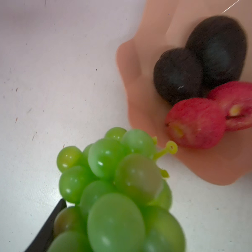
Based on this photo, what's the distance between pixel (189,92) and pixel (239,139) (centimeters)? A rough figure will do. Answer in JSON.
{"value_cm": 9}
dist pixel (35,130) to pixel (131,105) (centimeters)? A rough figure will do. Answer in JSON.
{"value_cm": 20}
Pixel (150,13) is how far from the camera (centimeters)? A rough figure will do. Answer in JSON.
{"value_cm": 21}
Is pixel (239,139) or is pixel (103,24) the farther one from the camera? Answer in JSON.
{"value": "pixel (103,24)"}
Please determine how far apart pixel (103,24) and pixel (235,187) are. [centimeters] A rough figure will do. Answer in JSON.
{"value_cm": 33}
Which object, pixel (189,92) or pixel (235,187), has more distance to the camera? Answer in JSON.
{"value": "pixel (235,187)"}
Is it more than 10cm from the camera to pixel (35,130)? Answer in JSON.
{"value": true}
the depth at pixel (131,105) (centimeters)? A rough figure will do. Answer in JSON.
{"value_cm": 20}
